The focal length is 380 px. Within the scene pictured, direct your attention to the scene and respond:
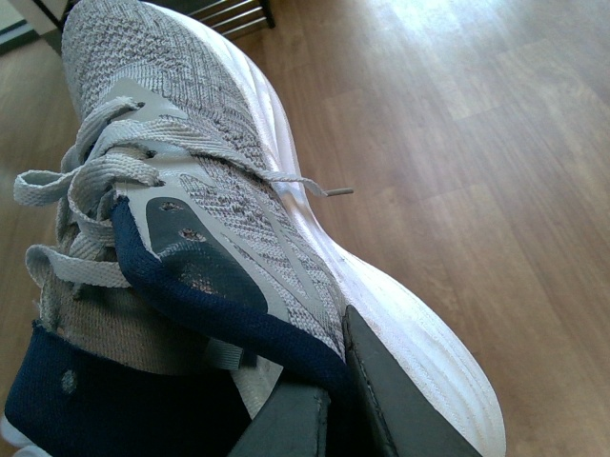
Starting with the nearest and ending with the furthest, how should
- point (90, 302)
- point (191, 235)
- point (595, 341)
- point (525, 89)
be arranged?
1. point (191, 235)
2. point (90, 302)
3. point (595, 341)
4. point (525, 89)

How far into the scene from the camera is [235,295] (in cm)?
7.3

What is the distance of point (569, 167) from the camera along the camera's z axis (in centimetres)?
59.6

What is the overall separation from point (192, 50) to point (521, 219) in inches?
22.58

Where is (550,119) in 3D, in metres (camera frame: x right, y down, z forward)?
(0.417, -0.194, 0.640)

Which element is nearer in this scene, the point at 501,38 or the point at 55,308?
the point at 55,308

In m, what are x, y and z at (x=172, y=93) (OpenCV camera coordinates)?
(-0.048, -0.050, 0.136)

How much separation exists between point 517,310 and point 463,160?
0.265 metres

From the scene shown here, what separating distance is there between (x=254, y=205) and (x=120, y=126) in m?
0.047

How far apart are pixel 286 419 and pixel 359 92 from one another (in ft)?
2.624

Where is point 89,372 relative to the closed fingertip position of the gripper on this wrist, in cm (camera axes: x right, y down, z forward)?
(-6.6, 1.5, 0.0)

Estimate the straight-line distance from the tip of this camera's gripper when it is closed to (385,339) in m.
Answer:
0.029

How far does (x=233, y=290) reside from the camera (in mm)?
74

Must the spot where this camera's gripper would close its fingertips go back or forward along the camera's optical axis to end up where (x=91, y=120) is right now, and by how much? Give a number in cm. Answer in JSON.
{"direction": "forward", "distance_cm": 2.5}

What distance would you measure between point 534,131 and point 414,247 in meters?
0.291

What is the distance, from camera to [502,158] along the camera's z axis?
24.89 inches

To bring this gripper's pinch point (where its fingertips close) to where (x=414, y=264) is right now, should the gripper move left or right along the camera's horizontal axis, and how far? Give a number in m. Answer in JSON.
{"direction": "right", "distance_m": 0.162}

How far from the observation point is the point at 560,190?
0.583 m

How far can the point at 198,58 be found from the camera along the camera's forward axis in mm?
152

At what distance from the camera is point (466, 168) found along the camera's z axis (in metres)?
0.641

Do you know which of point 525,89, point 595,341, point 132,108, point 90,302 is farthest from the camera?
point 525,89

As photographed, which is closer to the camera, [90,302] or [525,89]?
[90,302]

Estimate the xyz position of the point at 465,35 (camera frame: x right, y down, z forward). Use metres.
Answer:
(0.332, -0.409, 0.778)

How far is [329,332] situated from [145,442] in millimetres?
64

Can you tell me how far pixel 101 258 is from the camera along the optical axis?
100mm

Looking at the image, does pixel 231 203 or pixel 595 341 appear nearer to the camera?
pixel 231 203

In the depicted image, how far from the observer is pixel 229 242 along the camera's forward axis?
0.283ft
